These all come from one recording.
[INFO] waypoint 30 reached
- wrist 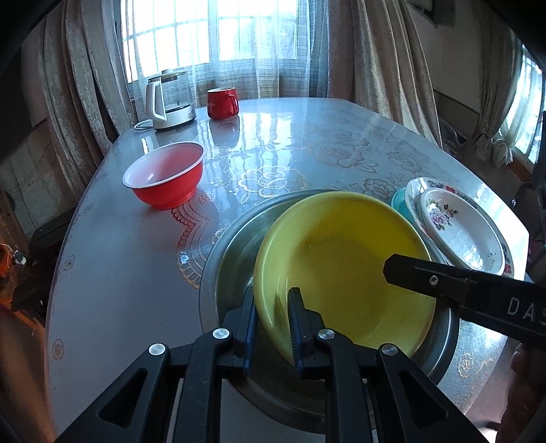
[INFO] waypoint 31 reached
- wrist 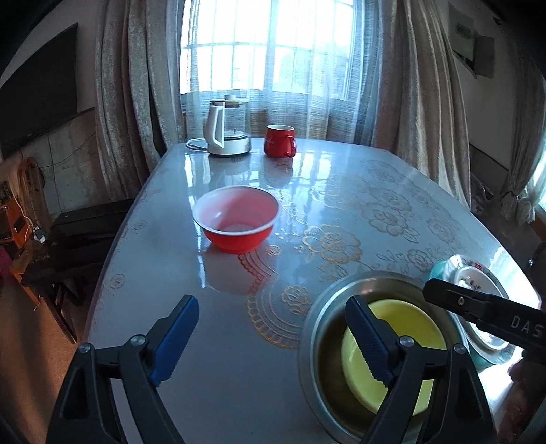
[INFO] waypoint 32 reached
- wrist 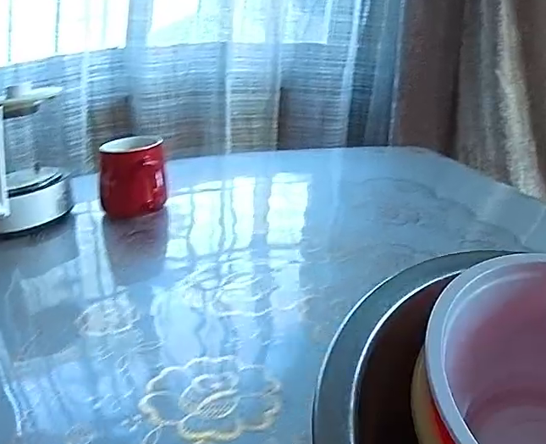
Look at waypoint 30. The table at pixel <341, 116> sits 55 centimeters from the camera.
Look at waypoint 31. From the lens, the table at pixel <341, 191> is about 44 centimeters away.
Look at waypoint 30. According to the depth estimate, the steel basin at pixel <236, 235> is 14 centimeters from the camera.
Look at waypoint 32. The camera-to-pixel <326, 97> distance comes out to 121 centimeters.
